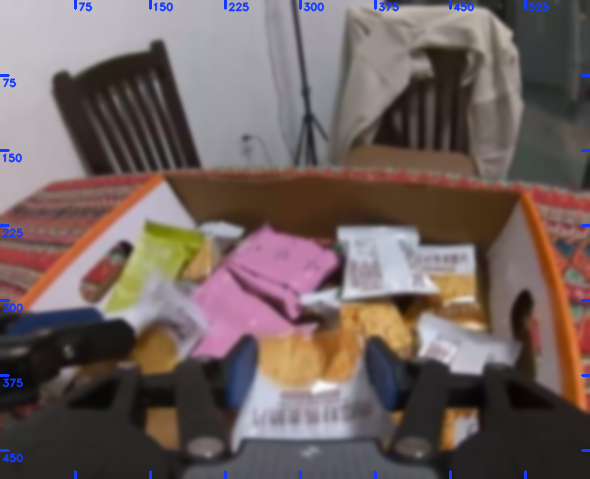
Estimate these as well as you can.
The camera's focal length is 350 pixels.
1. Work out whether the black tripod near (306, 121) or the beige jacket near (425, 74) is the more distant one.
black tripod
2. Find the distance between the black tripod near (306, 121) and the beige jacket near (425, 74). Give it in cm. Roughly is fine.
82
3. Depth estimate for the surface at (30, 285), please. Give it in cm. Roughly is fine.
34
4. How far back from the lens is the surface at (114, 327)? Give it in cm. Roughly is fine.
15
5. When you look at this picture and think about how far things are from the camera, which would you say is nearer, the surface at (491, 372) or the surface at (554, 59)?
surface at (491, 372)
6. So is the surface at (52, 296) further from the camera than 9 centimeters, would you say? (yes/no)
Yes.
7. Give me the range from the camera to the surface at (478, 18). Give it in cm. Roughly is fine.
73
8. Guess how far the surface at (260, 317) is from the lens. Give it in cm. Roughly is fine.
23
